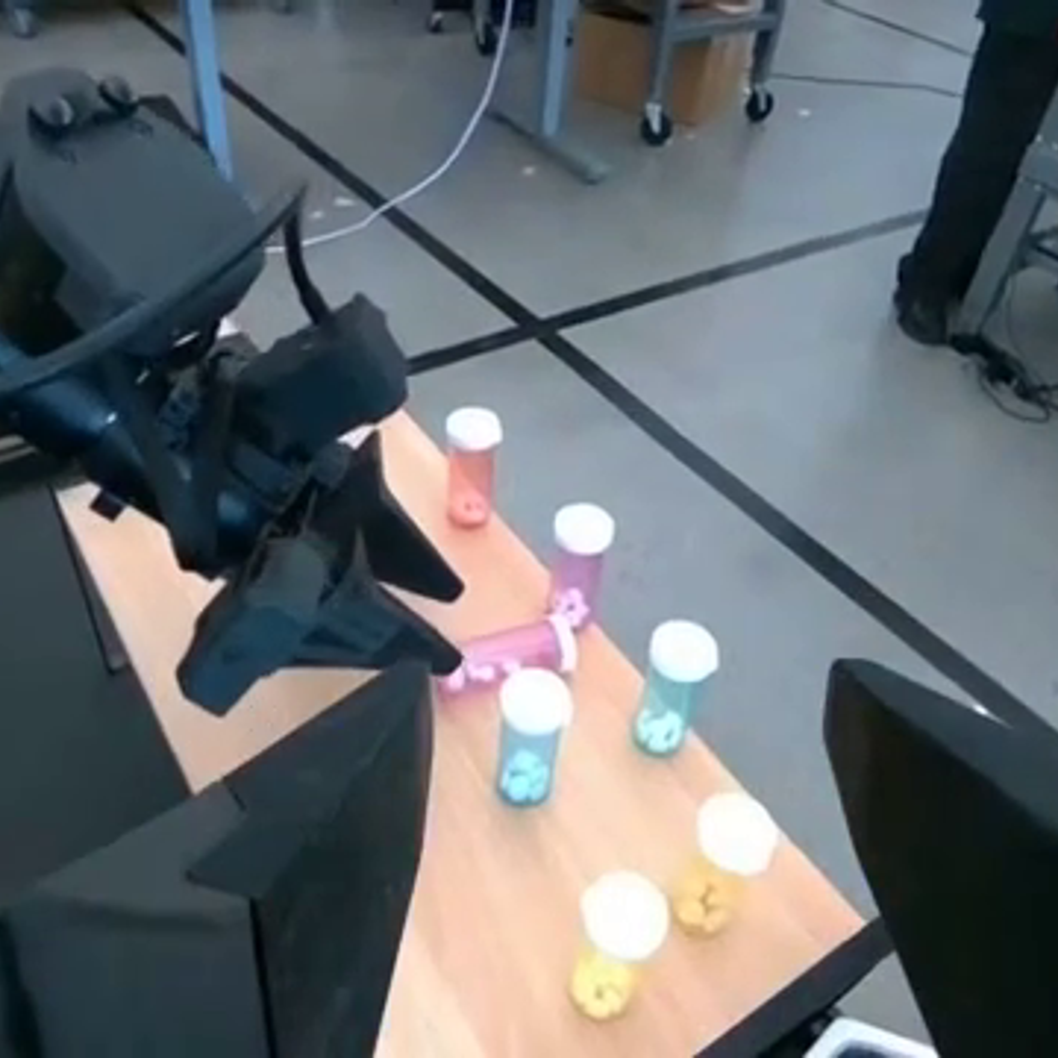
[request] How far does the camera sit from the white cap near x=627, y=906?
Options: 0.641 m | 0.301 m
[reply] 0.301 m
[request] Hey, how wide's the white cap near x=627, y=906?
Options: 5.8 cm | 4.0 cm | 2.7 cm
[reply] 2.7 cm
